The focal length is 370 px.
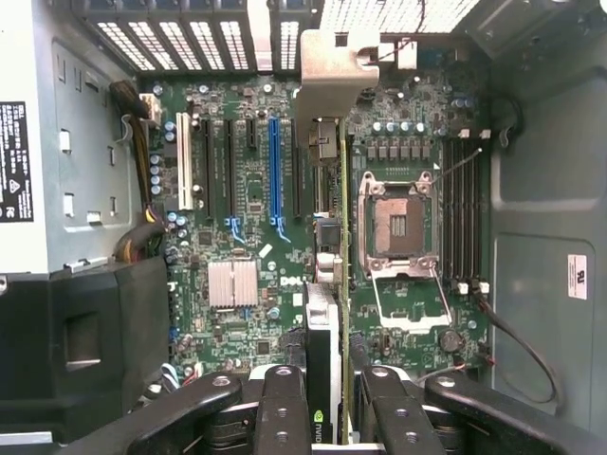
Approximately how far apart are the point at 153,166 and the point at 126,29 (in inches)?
4.66

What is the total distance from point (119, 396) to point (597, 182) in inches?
13.34

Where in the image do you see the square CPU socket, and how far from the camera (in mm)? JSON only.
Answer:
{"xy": [399, 228], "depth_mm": 357}

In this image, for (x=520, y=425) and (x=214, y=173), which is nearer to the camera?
(x=520, y=425)

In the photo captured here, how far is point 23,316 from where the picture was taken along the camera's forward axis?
0.200 meters

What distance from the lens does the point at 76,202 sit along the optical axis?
0.771 ft

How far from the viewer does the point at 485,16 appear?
0.276 m

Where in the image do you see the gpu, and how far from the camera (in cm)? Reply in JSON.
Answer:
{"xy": [323, 321], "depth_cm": 13.2}

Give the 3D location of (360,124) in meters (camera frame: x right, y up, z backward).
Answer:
(0.055, 0.101, -0.351)

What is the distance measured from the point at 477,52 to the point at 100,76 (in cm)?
32.2

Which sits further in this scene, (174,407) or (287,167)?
(287,167)

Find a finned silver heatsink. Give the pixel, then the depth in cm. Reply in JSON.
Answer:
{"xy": [233, 282], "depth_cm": 34.8}

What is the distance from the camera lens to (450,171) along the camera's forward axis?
357 millimetres

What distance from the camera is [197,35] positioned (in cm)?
26.6

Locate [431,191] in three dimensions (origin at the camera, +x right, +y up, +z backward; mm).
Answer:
(123, 38, -357)

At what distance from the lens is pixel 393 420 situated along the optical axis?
0.082 metres

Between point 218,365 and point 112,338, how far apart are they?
0.471 feet

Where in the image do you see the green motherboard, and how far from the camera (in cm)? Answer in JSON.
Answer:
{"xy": [248, 191], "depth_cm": 34.9}

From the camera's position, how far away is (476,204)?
0.358m

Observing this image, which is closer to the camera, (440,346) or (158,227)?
(158,227)

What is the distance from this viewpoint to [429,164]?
35.6cm
